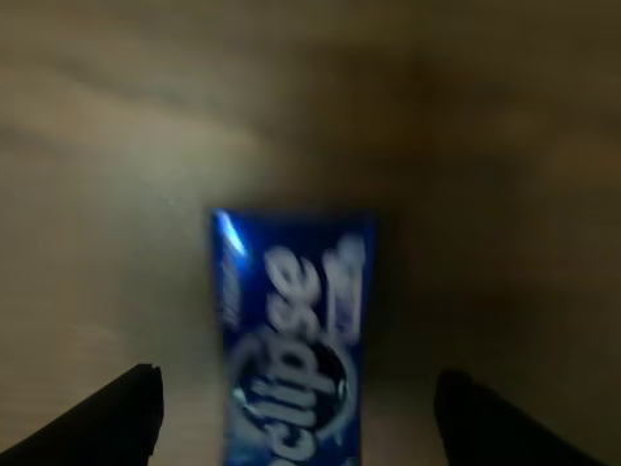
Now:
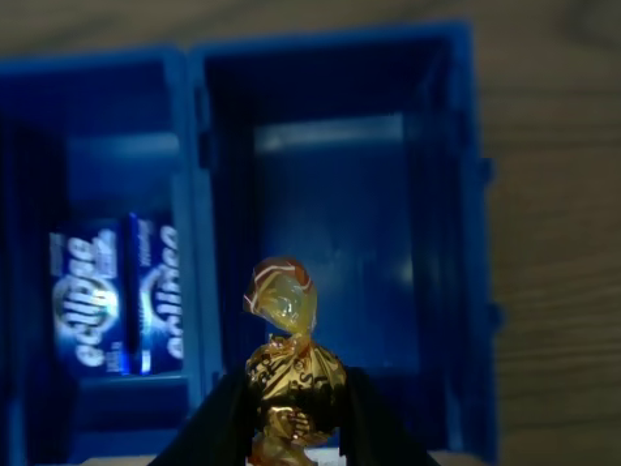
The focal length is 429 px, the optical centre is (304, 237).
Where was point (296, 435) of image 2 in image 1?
moved
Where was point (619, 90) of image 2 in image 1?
out of view
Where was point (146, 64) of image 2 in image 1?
out of view
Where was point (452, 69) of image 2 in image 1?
moved
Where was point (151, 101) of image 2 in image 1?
out of view
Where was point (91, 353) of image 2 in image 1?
out of view
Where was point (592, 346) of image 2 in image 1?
out of view
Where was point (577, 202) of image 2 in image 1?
out of view
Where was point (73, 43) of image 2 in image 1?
out of view
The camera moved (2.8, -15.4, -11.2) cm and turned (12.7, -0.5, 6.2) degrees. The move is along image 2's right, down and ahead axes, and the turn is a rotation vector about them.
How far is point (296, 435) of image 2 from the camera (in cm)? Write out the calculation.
Same point in image 1: it moved, so can't triangulate
Estimated depth ~ 8.3 cm
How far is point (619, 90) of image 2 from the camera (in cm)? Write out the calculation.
Same point in image 1: out of view, so can't triangulate
Estimated depth ~ 22.7 cm
